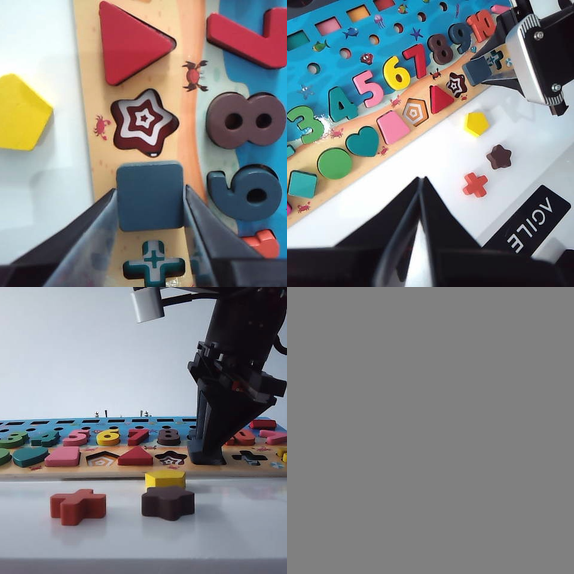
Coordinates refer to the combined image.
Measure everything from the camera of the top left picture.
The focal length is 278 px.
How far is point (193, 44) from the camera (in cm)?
13.5
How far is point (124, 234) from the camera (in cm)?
15.4
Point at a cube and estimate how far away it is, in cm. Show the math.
Pixel: (150, 194)
Opposite edges: (148, 162), (152, 230)
Span in the image = √((152 - 148)² + (230 - 162)²) = 68 px
Real span ≈ 3.3 cm
Depth = focal length · real span / span in the image = 278 · 3.3 / 68 = 13.5 cm
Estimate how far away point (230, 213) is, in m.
0.15
